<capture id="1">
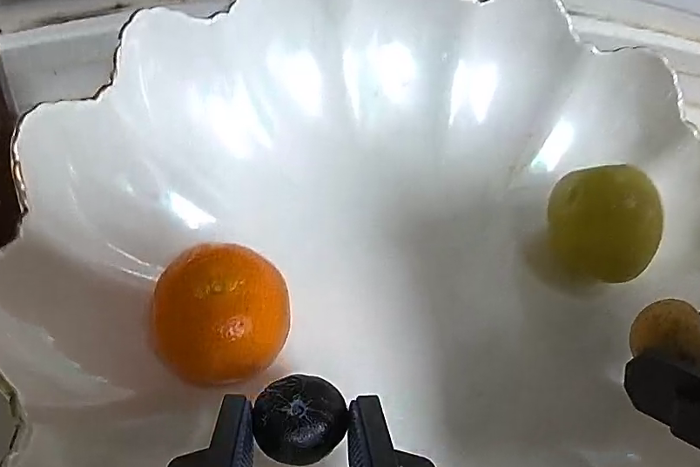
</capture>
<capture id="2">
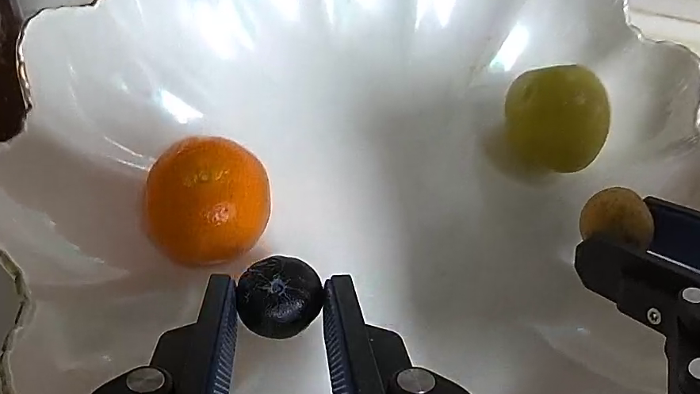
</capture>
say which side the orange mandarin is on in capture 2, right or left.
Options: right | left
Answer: left
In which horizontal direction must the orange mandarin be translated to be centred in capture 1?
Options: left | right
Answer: right
